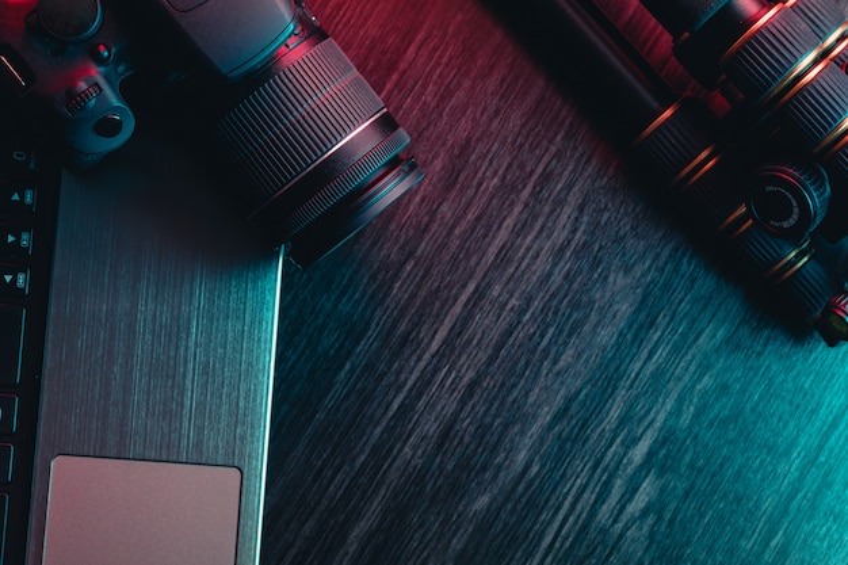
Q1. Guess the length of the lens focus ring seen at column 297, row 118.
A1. Approximately 6.8 cm

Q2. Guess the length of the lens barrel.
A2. Approximately 11.0 cm

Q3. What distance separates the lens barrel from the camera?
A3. Approximately 60.5 cm

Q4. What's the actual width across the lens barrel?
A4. Approximately 7.9 cm

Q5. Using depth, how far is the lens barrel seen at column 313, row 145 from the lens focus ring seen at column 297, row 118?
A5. Approximately 1.4 cm

